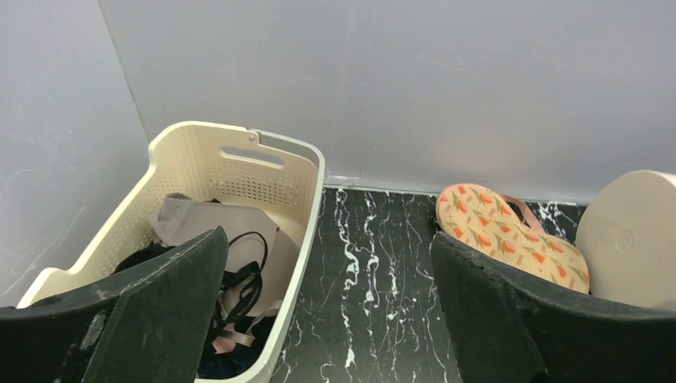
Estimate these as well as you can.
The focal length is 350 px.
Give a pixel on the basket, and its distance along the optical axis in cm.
[303, 187], 58.2 centimeters
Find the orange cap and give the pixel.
not in view
